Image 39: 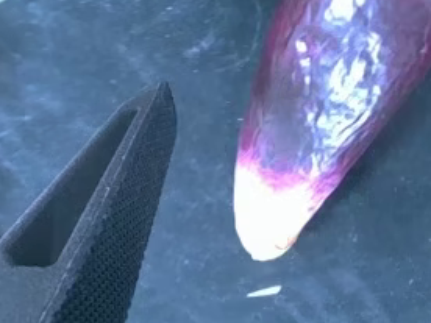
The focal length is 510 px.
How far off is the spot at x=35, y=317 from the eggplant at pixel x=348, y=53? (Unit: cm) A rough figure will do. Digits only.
8
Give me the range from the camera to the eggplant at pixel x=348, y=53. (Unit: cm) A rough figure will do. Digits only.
12
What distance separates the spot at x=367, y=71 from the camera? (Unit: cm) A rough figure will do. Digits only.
12
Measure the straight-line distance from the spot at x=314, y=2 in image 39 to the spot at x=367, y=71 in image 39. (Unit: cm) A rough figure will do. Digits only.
2
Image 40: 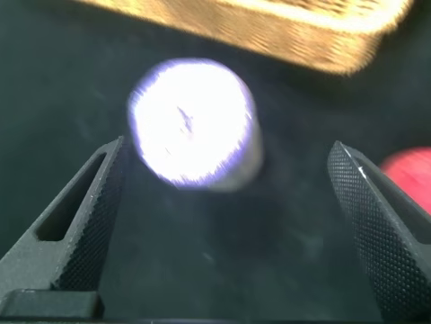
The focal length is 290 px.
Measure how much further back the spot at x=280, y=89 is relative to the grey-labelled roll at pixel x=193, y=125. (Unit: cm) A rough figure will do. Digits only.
11
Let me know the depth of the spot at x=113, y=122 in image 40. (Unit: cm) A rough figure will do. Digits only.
28
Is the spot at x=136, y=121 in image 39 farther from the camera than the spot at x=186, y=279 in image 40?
no
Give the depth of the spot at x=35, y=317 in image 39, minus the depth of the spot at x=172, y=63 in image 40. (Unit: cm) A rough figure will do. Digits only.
-20
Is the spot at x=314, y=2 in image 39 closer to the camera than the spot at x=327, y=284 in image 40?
yes
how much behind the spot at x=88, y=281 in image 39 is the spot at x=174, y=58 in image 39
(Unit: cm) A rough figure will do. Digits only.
10
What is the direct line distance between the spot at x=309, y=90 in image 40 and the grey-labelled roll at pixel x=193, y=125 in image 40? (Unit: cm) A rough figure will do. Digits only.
14
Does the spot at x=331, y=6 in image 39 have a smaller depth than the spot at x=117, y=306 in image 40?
yes
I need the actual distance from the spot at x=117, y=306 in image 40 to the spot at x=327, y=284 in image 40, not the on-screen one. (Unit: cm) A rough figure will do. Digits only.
18
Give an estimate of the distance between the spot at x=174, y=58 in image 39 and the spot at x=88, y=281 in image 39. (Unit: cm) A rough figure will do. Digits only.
11
